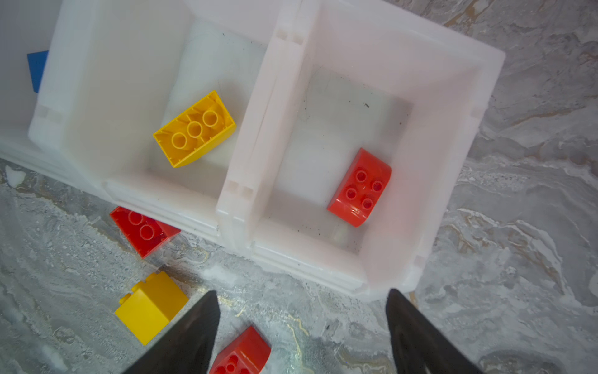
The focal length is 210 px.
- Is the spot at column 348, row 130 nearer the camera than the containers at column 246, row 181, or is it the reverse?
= containers at column 246, row 181
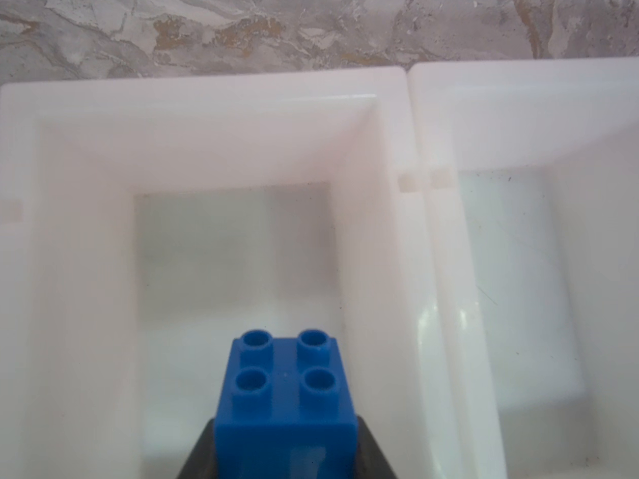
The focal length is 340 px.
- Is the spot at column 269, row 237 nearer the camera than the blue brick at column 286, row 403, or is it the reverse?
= blue brick at column 286, row 403
